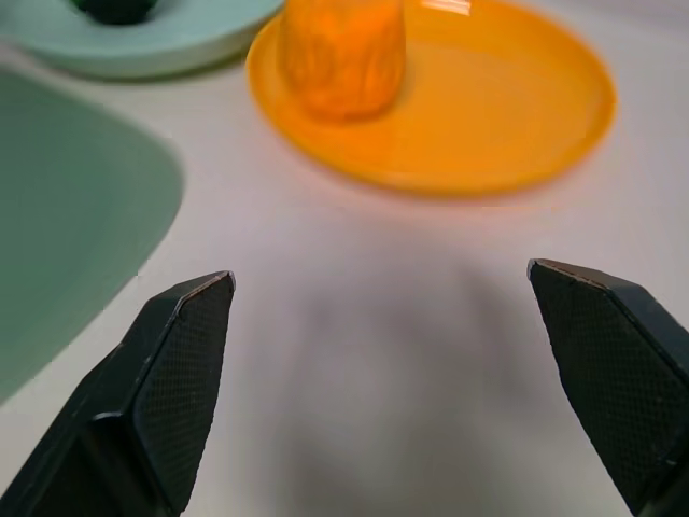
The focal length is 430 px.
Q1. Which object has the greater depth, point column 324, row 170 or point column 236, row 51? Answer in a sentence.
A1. Ranking point column 324, row 170 and point column 236, row 51 by depth, the farther comes out as point column 236, row 51.

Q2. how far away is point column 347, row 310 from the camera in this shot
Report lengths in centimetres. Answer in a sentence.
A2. The camera is separated from point column 347, row 310 by 15.8 cm.

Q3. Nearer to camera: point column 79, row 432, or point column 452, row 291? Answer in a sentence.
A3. Depth-wise, of point column 79, row 432 and point column 452, row 291, the nearer is point column 79, row 432.

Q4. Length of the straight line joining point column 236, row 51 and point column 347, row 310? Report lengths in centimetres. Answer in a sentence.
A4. Measured point to point, point column 236, row 51 and point column 347, row 310 are 18.3 cm apart.

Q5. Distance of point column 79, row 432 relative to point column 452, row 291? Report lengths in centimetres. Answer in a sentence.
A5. A straight line from point column 452, row 291 to point column 79, row 432 would be 13.2 cm long.

